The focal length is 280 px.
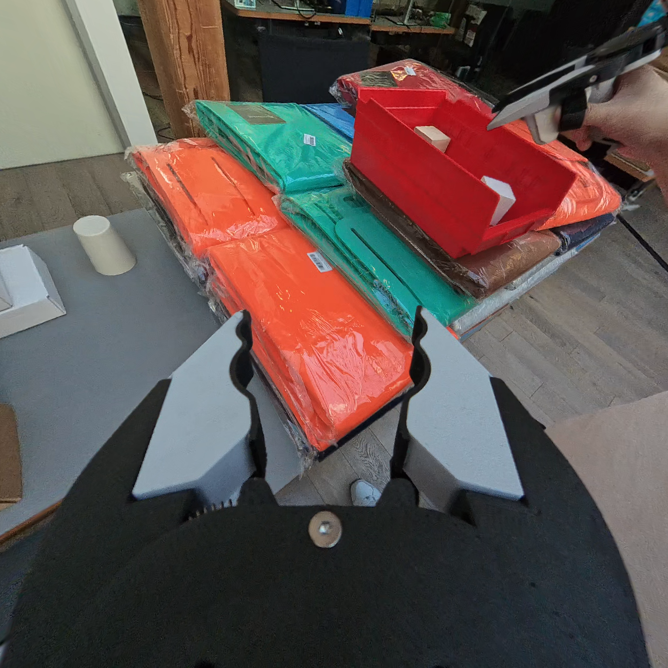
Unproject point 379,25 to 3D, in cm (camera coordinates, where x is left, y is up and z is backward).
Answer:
(-40.0, 269.4, -244.8)

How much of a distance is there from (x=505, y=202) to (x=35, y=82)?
2561mm

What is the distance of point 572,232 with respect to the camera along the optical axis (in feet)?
1.787

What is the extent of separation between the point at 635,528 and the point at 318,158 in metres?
0.677

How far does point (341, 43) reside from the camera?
3.197 ft

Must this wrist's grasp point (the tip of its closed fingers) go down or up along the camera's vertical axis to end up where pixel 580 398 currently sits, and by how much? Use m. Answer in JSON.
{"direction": "down", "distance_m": 0.368}

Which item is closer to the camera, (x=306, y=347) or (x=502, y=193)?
(x=306, y=347)

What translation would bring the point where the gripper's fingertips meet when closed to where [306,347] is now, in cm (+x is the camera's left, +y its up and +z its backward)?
(3.6, -3.3, -22.5)

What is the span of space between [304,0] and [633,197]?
11.647 feet

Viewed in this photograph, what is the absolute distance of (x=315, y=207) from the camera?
1.610ft

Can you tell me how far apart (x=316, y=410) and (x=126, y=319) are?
0.462 meters

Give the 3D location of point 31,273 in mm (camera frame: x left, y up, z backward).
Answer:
(560, 112, -519)

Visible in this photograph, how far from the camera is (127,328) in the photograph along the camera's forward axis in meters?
0.550

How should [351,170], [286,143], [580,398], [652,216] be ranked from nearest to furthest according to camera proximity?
[351,170], [286,143], [580,398], [652,216]

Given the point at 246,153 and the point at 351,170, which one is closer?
the point at 351,170

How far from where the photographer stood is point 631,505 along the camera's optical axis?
23.4 centimetres

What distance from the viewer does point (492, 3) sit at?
9.628ft

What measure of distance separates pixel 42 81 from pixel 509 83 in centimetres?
564.2

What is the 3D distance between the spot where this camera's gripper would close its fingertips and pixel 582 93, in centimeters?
40.7

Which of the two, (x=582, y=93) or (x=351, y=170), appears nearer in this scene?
(x=582, y=93)

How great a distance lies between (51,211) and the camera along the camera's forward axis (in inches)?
64.25

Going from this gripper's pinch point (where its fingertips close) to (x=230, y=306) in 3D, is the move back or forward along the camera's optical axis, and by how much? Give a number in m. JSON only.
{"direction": "forward", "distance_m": 0.329}

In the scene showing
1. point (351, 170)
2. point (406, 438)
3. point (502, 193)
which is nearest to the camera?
point (406, 438)

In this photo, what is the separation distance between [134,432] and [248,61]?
15.202ft

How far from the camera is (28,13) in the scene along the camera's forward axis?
140.4 centimetres

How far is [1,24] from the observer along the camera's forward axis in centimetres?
138.5

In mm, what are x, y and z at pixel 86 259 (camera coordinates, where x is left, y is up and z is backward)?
(545, 165, -617)
